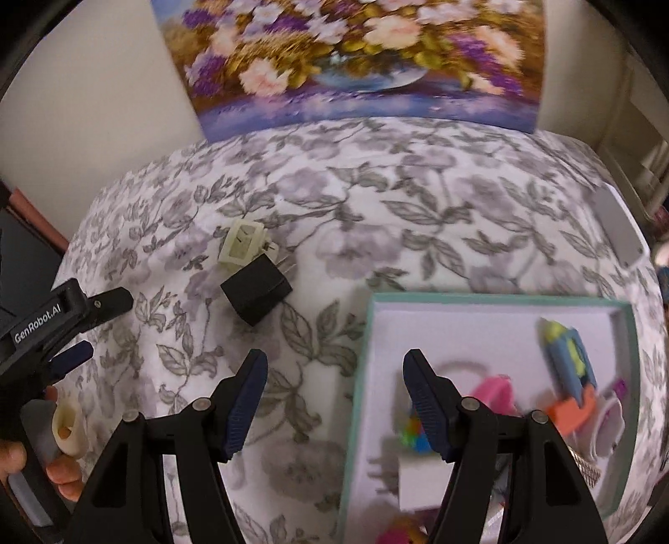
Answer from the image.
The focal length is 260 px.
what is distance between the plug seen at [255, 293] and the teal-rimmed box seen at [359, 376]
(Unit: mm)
105 millimetres
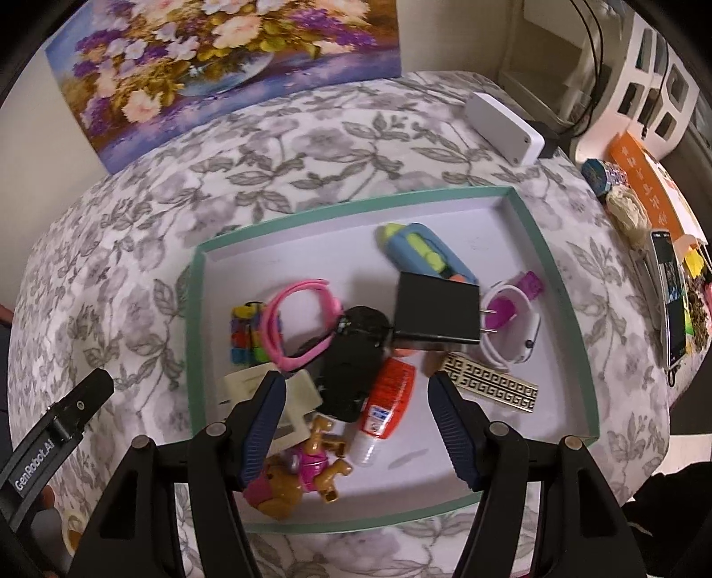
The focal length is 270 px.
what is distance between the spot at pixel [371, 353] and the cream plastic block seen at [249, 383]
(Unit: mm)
75 millimetres
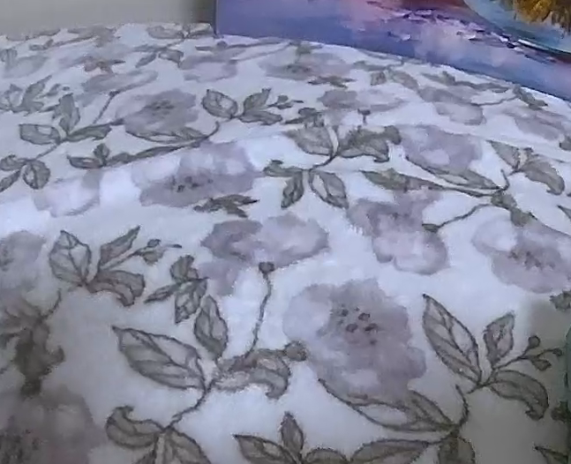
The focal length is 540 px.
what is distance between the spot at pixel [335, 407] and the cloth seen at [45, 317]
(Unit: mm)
158 millimetres
